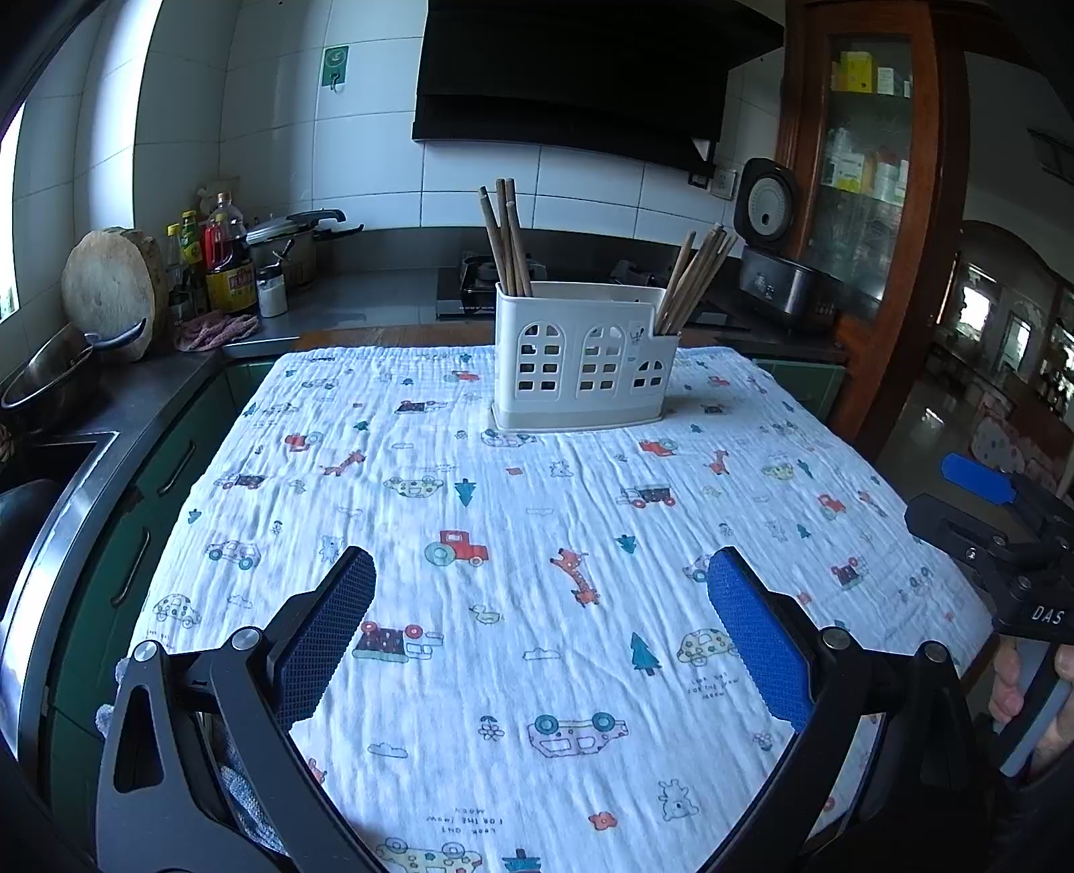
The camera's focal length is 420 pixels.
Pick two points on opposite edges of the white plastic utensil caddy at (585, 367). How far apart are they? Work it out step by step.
Real size ≈ 15.6 cm
Edges: (584, 429), (588, 283)
Size in the image = √((588 − 584)² + (429 − 283)²) = 146 px
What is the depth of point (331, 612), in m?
0.081
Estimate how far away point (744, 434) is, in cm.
46.9
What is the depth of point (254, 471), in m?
0.333
